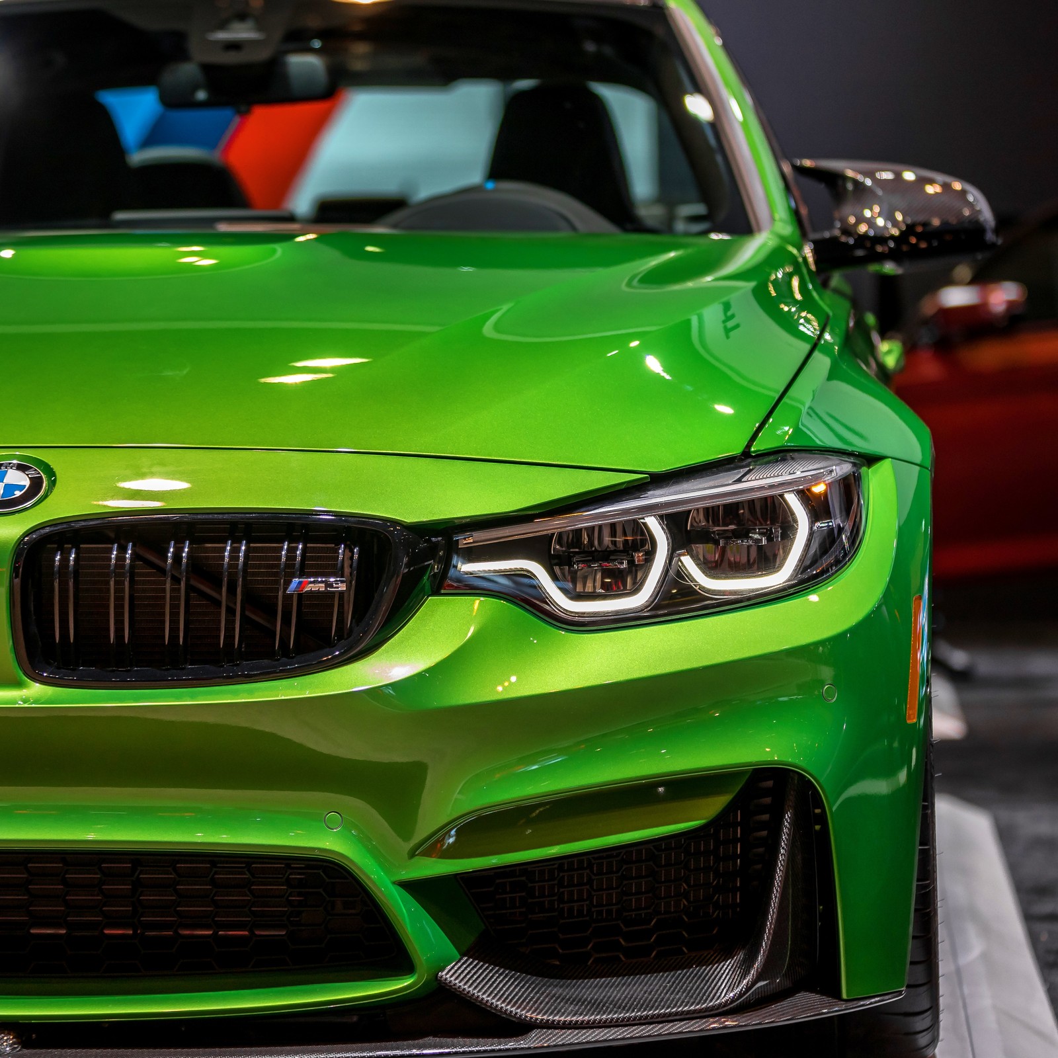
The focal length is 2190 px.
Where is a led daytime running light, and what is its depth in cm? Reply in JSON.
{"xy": [586, 604], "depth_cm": 197.9}
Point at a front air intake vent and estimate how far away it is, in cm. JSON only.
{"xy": [205, 596], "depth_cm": 197.8}
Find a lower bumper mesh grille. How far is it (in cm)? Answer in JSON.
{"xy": [655, 920], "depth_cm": 200.3}
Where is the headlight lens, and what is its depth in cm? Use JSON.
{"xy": [673, 543], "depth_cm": 200.4}
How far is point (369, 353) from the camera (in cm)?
215.2
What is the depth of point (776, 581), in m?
1.996
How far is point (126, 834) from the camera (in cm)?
193.4
